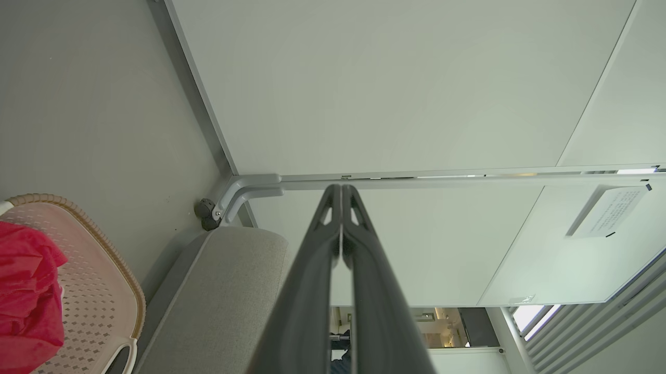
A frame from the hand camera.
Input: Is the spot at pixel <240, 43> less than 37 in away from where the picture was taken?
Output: Yep
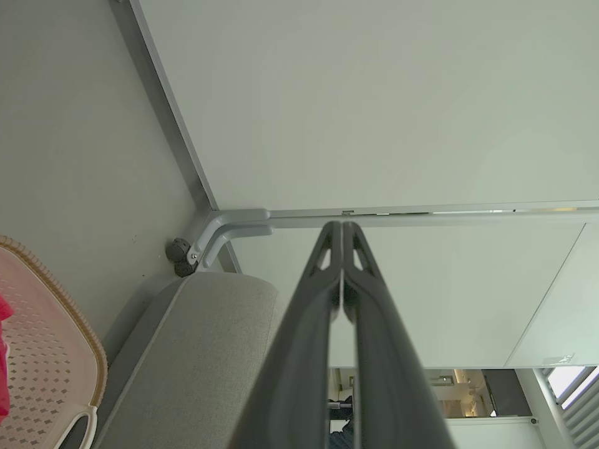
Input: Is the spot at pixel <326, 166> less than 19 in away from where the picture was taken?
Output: Nope
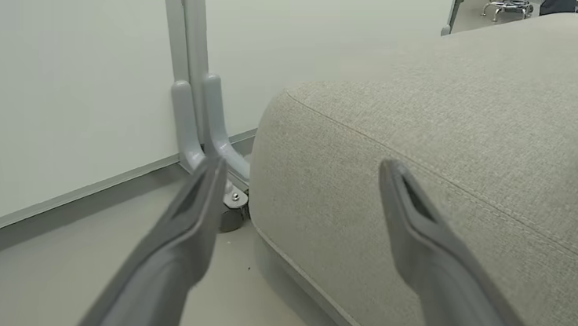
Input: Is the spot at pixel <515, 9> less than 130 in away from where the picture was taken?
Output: Yep
